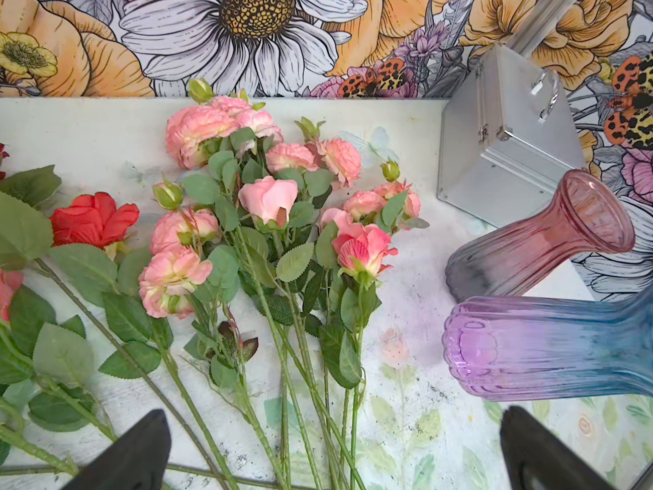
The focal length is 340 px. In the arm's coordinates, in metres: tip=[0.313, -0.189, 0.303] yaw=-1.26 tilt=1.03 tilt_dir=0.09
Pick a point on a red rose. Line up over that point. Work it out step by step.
Red rose: pixel (90, 223)
Going straight down, the gripper lands at: (238, 442)
Gap right in the image ≈ -0.170 m
Gap up in the image ≈ 0.174 m
Image right, in the arm's axes = (cos(yaw), sin(yaw)) = (cos(-1.26), sin(-1.26)) = (0.306, -0.952)
Image up, in the arm's axes = (-sin(yaw), cos(yaw)) = (0.952, 0.306)
Move = gap right × image right + gap up × image up = -0.170 × (0.306, -0.952) + 0.174 × (0.952, 0.306) = (0.114, 0.215) m
New position = tip + move = (0.313, -0.189) + (0.114, 0.215) = (0.427, 0.026) m
Length of the move = √(0.114² + 0.215²) = 0.243 m
Lined up already (within 0.02 m)? 0.243 ≥ 0.02, so no
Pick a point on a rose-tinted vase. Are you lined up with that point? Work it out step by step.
Rose-tinted vase: pixel (499, 265)
Going straight down, the gripper lands at: (238, 442)
Gap right in the image ≈ 0.306 m
Gap up in the image ≈ 0.193 m
Image right, in the arm's axes = (cos(yaw), sin(yaw)) = (cos(-1.26), sin(-1.26)) = (0.306, -0.952)
Image up, in the arm's axes = (-sin(yaw), cos(yaw)) = (0.952, 0.306)
Move = gap right × image right + gap up × image up = 0.306 × (0.306, -0.952) + 0.193 × (0.952, 0.306) = (0.277, -0.232) m
New position = tip + move = (0.313, -0.189) + (0.277, -0.232) = (0.590, -0.421) m
Length of the move = √(0.277² + (-0.232)²) = 0.361 m
Lined up (within 0.02 m)? 0.361 ≥ 0.02, so no
